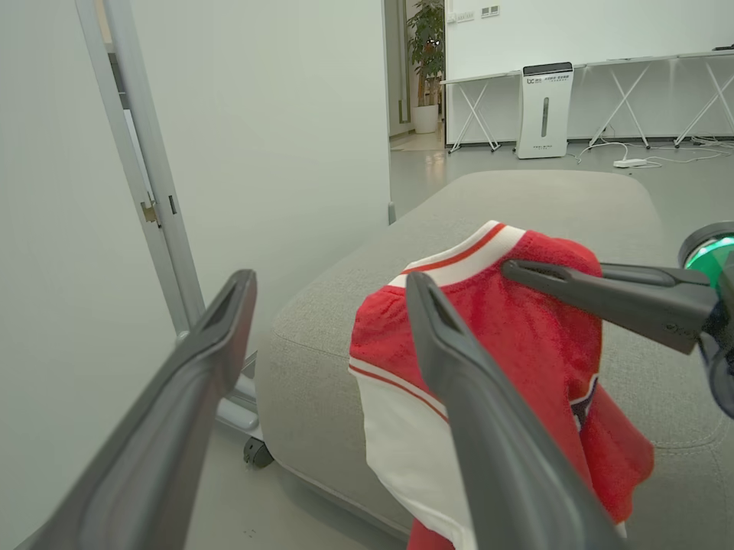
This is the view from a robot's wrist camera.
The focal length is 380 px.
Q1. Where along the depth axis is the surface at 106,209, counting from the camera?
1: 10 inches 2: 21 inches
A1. 2: 21 inches

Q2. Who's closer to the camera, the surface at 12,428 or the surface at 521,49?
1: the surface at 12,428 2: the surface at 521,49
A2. 1: the surface at 12,428

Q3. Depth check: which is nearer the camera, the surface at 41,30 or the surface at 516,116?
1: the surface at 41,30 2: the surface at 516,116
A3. 1: the surface at 41,30

